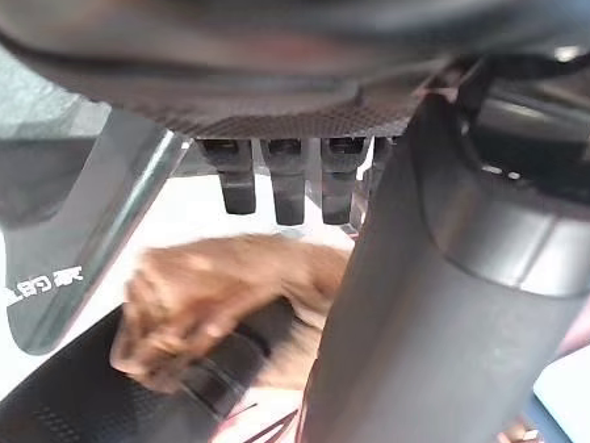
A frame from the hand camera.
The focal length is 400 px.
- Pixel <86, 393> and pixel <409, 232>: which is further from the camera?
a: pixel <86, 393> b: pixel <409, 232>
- a
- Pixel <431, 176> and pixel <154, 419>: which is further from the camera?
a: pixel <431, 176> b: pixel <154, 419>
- b
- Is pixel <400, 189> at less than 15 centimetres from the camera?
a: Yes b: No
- a
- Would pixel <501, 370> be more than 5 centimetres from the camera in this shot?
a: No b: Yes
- b
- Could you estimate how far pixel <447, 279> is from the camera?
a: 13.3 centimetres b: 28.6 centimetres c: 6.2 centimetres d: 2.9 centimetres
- c
